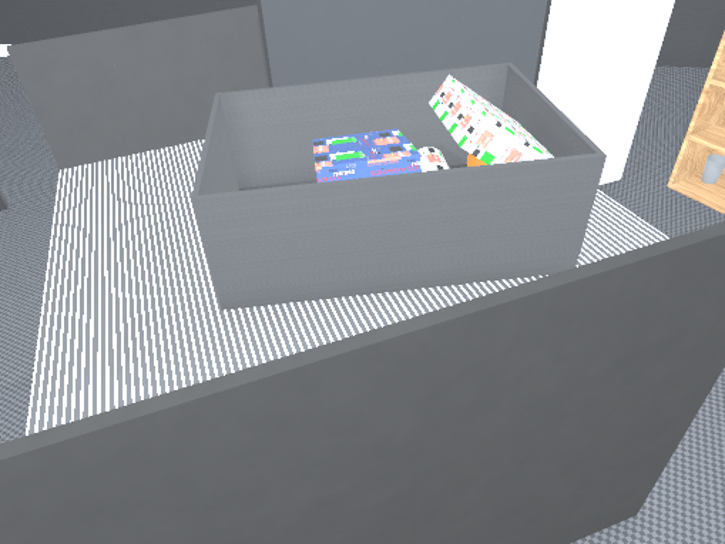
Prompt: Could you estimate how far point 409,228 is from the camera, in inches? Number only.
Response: 32.6

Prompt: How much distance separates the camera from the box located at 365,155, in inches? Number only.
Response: 32.9

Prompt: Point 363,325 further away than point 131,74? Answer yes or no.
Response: no

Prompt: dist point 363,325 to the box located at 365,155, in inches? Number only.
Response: 10.5

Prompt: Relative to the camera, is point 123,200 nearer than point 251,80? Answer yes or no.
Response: yes

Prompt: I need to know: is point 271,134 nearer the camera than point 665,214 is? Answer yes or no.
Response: yes

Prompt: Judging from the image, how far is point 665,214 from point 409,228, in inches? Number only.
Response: 72.6

